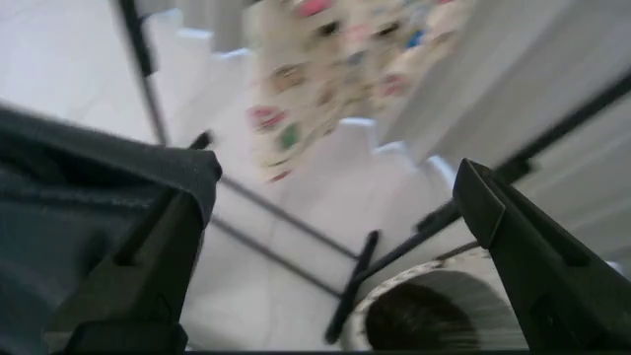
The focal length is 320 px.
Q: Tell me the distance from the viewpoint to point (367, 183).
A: approximately 48.8 inches
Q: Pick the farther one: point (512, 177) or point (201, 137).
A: point (201, 137)
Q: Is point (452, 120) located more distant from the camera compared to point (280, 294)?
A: yes
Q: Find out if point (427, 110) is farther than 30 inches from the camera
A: yes
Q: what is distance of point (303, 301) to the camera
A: approximately 38.4 inches
